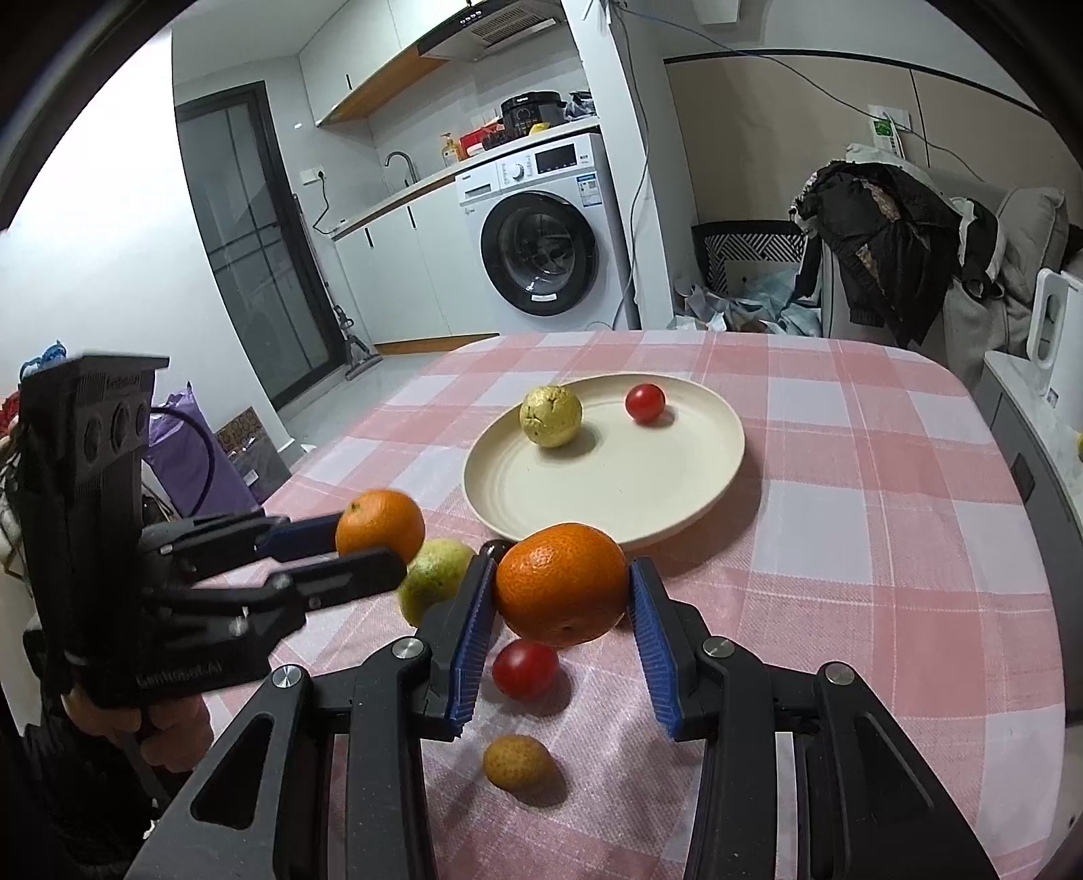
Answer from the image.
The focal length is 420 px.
Input: Is the yellow-green fruit near (x=550, y=413) skinnier than 10 cm? Return a boolean.
Output: true
Input: Tell me whether the yellow-green fruit near (x=550, y=413) has to head closer to the camera or farther from the camera to reach the red tomato near (x=524, y=670).
Output: closer
Input: Does the washing machine near (x=558, y=209) need to move down or up in the image so that it reaches the yellow-green fruit near (x=550, y=413)?
Output: down
Input: With respect to the picture, does the washing machine near (x=558, y=209) head down or up to reach the red tomato near (x=524, y=670)?
Output: down
Input: With the camera as the reference point, is the plate near (x=633, y=480) farther or closer than the red tomato near (x=524, y=670)?
Output: farther
